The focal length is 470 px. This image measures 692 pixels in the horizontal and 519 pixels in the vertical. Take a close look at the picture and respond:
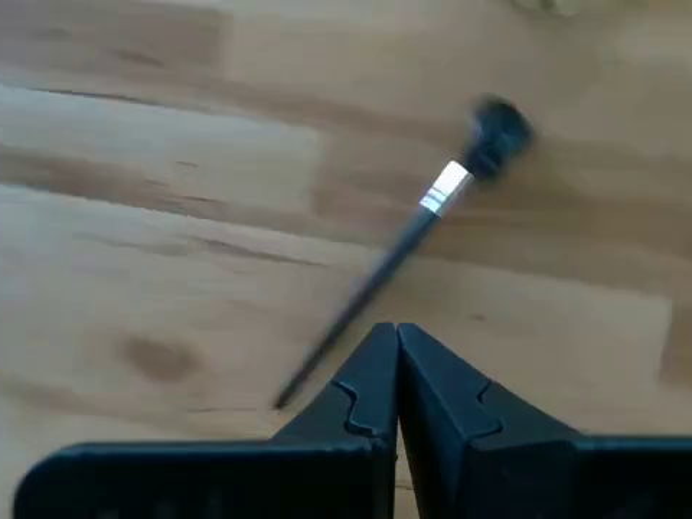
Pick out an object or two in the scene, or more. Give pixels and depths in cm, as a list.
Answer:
- silver ferrule [444, 195]: 18.7 cm

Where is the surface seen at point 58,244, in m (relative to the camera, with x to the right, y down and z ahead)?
(-0.133, -0.007, 0.219)

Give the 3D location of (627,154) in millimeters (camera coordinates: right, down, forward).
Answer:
(108, -40, 175)

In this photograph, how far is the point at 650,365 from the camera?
0.176 metres

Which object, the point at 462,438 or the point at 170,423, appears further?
the point at 170,423

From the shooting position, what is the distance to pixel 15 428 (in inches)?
8.87

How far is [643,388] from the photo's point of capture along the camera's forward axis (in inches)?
6.95

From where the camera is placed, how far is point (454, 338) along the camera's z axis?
0.188 m

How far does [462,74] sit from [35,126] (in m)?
0.194

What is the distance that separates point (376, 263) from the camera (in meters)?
0.193

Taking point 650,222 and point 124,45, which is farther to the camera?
point 124,45

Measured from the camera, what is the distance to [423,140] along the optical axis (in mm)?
188

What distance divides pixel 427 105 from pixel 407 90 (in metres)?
0.011

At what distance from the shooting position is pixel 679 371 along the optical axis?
0.572ft

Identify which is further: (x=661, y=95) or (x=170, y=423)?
(x=170, y=423)

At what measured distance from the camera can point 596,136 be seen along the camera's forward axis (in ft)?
0.581

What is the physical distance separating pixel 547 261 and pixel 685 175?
2.35 inches

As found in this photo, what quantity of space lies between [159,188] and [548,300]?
17.2 centimetres
